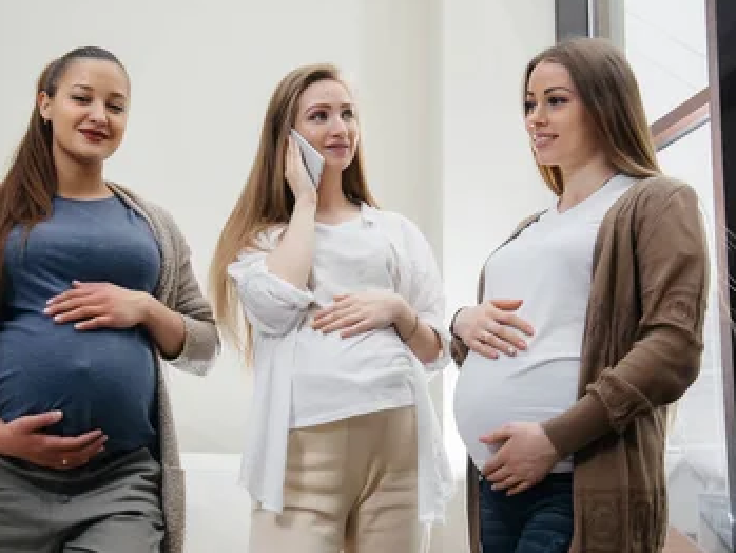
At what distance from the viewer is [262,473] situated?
1.60 metres

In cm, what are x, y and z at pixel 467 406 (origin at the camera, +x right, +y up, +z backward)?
(14, -19, -137)

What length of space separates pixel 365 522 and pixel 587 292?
570 mm

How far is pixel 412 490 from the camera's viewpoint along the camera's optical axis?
1626mm

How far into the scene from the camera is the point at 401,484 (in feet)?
5.31

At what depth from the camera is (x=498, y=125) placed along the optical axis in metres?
3.32

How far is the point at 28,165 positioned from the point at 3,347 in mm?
319

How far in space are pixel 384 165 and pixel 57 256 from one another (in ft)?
6.67

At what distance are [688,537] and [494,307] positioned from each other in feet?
4.84

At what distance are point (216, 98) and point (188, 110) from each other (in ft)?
0.35

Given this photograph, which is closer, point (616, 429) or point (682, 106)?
point (616, 429)

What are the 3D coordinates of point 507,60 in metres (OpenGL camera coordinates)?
(0.49, 0.76, -3.38)

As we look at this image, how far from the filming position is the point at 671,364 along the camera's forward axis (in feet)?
3.87

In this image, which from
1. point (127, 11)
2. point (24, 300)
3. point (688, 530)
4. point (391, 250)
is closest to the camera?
point (24, 300)

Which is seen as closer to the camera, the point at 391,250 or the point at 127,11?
the point at 391,250

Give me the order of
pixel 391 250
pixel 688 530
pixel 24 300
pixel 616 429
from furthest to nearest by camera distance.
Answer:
pixel 688 530
pixel 391 250
pixel 24 300
pixel 616 429

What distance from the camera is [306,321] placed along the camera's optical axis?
1.68m

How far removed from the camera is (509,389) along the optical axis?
1323 mm

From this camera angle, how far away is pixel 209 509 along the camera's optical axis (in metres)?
2.66

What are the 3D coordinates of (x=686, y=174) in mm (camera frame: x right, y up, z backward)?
(880, 282, -2674)

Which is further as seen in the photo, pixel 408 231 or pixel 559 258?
pixel 408 231

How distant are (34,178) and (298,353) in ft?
1.77

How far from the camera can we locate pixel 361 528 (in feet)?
5.25
